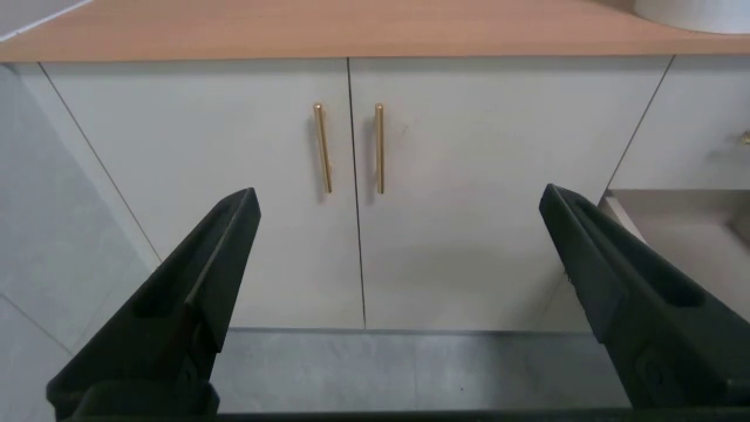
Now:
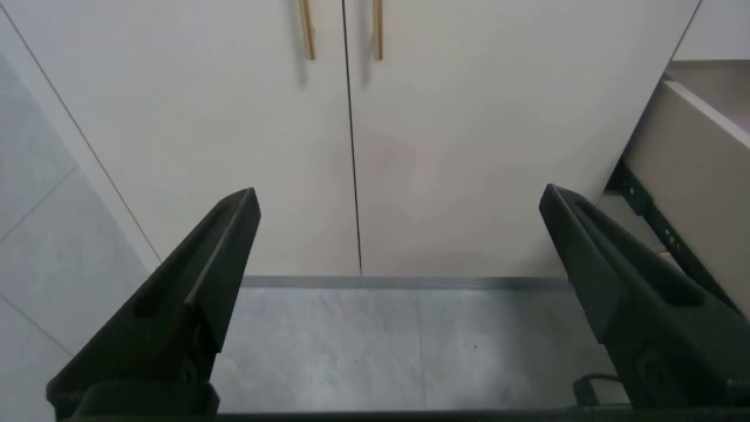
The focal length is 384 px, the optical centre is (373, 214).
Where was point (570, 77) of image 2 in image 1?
[531, 198]
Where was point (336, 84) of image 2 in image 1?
[347, 202]
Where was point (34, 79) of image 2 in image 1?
[111, 197]
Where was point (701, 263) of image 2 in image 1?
hidden
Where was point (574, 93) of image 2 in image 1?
[535, 208]
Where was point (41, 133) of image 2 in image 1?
[113, 234]
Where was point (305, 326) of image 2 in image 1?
[316, 368]
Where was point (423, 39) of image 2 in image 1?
[415, 175]
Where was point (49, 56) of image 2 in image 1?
[125, 184]
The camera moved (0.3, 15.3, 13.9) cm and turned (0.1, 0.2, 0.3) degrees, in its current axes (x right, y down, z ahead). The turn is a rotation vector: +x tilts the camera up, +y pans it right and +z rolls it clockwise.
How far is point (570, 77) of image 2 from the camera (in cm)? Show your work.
In image 1: (531, 198)
Lens distortion: small
Corrected for the turn = (531, 198) rotated by (-0.1, -0.2, -0.3) degrees = (529, 198)
Parallax in y = 198 - 77 = 121 px
Pixels from centre = 198 - 214 = -16 px
Depth = (focal length * move down - pixels from centre * move ahead) / parallax = (384 * 15.3 - (-16) * 13.9) / 121 = (5875.2 - (-222.4)) / 121 = 6097.6 / 121 = 50.4 cm
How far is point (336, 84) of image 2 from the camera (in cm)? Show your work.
In image 1: (347, 202)
Lens distortion: small
Corrected for the turn = (347, 202) rotated by (-0.1, -0.2, -0.3) degrees = (346, 203)
Parallax in y = 203 - 84 = 119 px
Pixels from centre = 203 - 214 = -11 px
Depth = (focal length * move down - pixels from centre * move ahead) / parallax = (384 * 15.3 - (-11) * 13.9) / 119 = (5875.2 - (-152.9)) / 119 = 6028.1 / 119 = 50.7 cm
